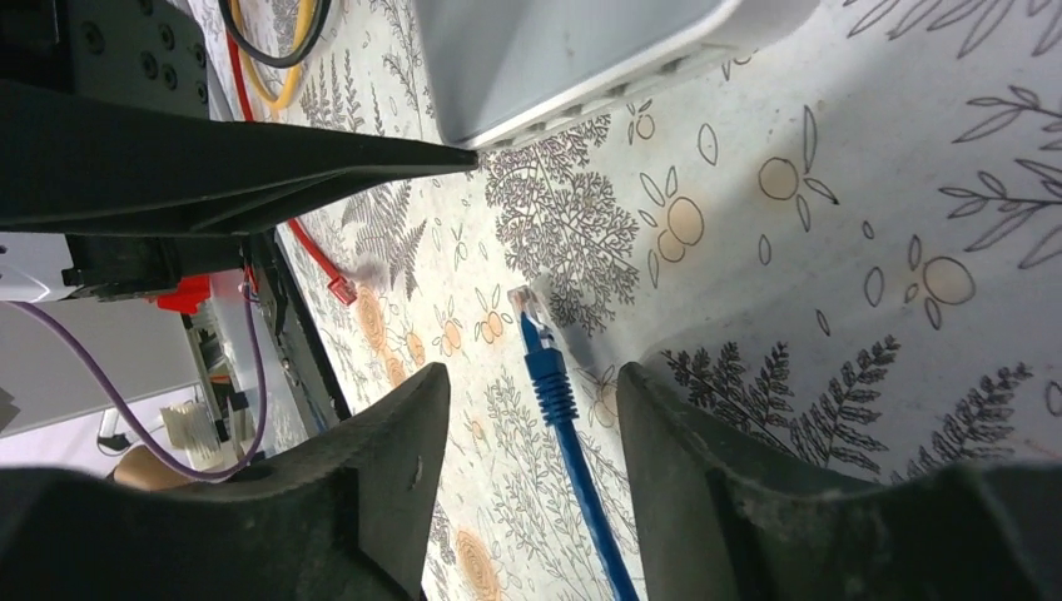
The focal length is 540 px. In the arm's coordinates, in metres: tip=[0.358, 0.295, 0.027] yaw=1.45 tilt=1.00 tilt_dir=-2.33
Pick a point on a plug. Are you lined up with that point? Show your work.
Plug: pixel (529, 303)
Spot straight below the gripper: (592, 351)
Error right in the image ≈ -0.024 m
Error up in the image ≈ 0.009 m
Image right, in the arm's axes = (cos(yaw), sin(yaw)) = (cos(1.45), sin(1.45)) = (0.121, 0.993)
Image up, in the arm's axes = (-sin(yaw), cos(yaw)) = (-0.993, 0.121)
Move = error right * image right + error up * image up = -0.024 * (0.121, 0.993) + 0.009 * (-0.993, 0.121) = (-0.012, -0.023) m
New position = tip + move = (0.358, 0.295) + (-0.012, -0.023) = (0.346, 0.272) m
Distance to move = sqrt((-0.012)^2 + (-0.023)^2) = 0.026 m
Lined up (within 0.02 m)? 0.026 >= 0.02, so no
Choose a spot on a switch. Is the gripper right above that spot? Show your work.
Switch: pixel (565, 63)
Spot straight below the gripper: (592, 351)
Error right in the image ≈ 0.010 m (measured in the arm's xy plane; from this camera angle, the point appears left of the landing spot)
Error up in the image ≈ 0.078 m
Image right, in the arm's axes = (cos(yaw), sin(yaw)) = (cos(1.45), sin(1.45)) = (0.121, 0.993)
Image up, in the arm's axes = (-sin(yaw), cos(yaw)) = (-0.993, 0.121)
Move = error right * image right + error up * image up = 0.010 * (0.121, 0.993) + 0.078 * (-0.993, 0.121) = (-0.076, 0.019) m
New position = tip + move = (0.358, 0.295) + (-0.076, 0.019) = (0.282, 0.314) m
Distance to move = sqrt((-0.076)^2 + 0.019^2) = 0.078 m
Lined up (within 0.02 m)? 0.078 >= 0.02, so no
